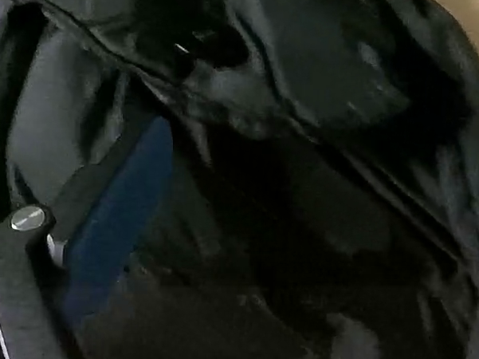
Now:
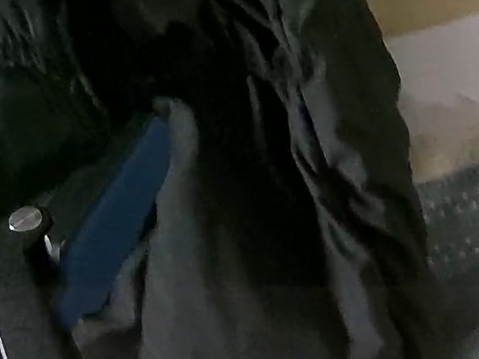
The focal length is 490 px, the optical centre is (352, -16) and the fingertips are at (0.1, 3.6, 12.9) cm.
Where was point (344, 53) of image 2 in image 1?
out of view
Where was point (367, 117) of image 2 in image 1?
out of view
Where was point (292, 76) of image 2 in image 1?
out of view
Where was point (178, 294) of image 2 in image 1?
out of view
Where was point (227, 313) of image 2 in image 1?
out of view
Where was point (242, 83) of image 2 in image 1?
[414, 298]
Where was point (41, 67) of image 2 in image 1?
[207, 276]
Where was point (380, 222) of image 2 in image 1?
out of view
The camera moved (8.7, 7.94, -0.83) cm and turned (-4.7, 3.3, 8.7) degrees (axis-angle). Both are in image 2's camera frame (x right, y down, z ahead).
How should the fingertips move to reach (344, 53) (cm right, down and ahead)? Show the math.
Same point in image 1: out of view, so can't triangulate
Estimated depth ~ 19.1 cm
Right of the camera = (x - centre x) * depth / focal length = (344 - 352) * 19.1 / 490 = -0.3 cm
Down from the camera = (y - centre y) * depth / focal length = (53 - (-16)) * 19.1 / 490 = 2.7 cm
From the fingertips = (right, down, depth) - fingertips = (-0.3, 2.7, 19.1) - (0.1, 3.6, 12.9) = (-0.4, -0.9, 6.2) cm
Is that point where the fingertips would close? no
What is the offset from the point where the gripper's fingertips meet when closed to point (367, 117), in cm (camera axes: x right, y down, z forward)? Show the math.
Same point in image 1: out of view, so can't triangulate
Estimated depth ~ 18.2 cm
Right of the camera ~ 0.6 cm
Down from the camera ~ 5.1 cm
From the fingertips = (right, down, depth) - fingertips = (0.6, 5.1, 18.2) - (0.1, 3.6, 12.9) = (0.5, 1.5, 5.3) cm
Is that point where the fingertips would close? no
